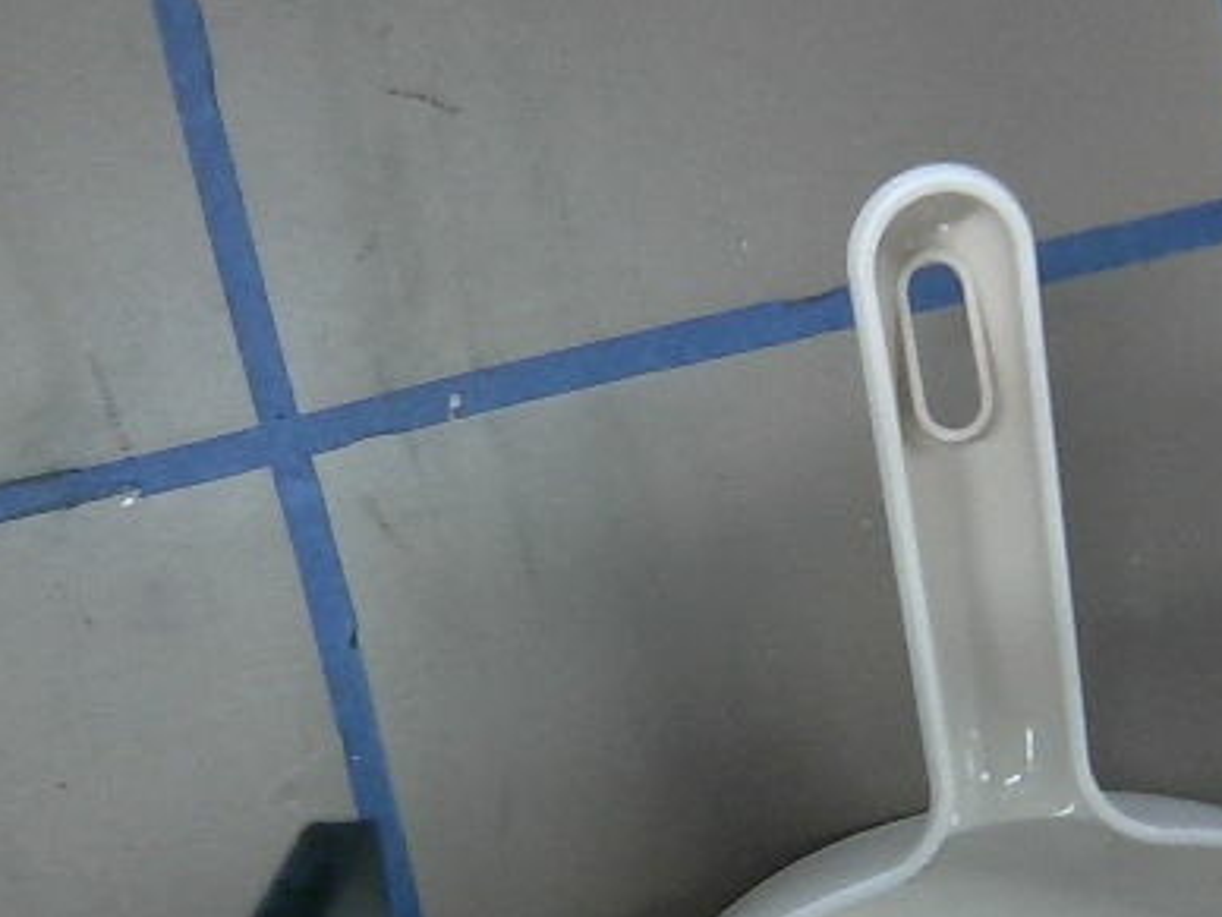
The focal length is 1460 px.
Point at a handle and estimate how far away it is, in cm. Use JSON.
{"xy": [971, 490], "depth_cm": 33.5}
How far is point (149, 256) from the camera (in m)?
0.339
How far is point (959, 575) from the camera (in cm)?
33.6
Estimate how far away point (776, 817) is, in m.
0.340
